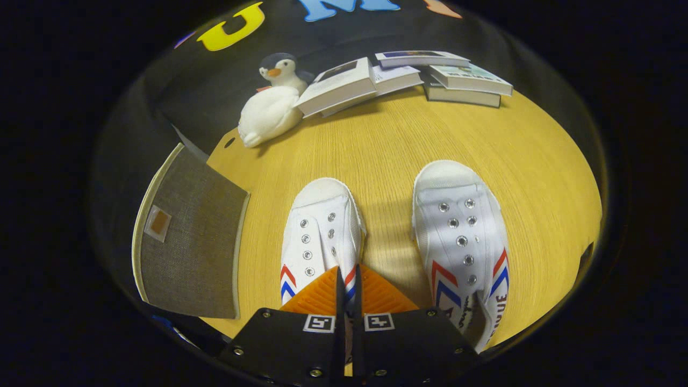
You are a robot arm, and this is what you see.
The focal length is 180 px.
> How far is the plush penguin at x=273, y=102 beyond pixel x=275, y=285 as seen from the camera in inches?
3.6
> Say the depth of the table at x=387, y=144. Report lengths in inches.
9.9
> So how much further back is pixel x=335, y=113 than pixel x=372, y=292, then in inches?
9.3
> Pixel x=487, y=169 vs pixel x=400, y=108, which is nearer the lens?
pixel x=487, y=169
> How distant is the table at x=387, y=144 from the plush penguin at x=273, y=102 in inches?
10.5
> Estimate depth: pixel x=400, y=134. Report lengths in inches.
10.0
